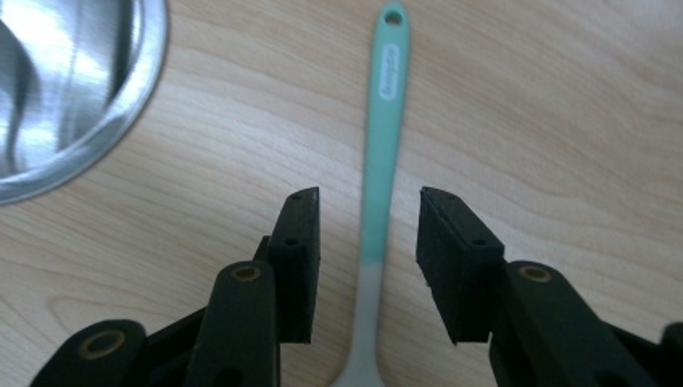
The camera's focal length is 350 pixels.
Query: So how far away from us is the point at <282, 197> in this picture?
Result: Approximately 14.3 centimeters
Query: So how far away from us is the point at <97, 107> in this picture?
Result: Approximately 14.4 centimeters
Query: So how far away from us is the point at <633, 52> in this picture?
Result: Approximately 15.3 centimeters
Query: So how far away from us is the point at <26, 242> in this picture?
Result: Approximately 13.8 centimeters
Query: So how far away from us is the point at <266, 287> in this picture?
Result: Approximately 6.5 centimeters
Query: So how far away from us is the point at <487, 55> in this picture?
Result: Approximately 15.2 centimeters
